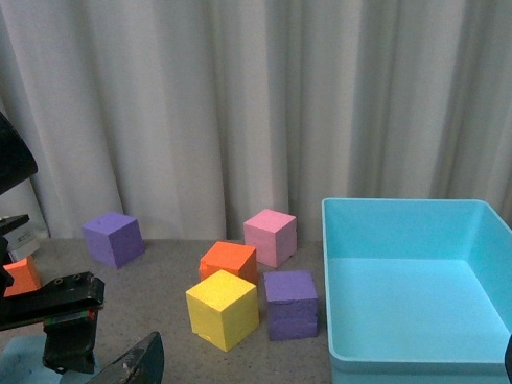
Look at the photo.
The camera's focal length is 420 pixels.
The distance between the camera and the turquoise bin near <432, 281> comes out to 0.605 m.
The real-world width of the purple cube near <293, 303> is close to 0.059 m.
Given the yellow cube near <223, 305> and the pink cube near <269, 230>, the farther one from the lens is the pink cube.
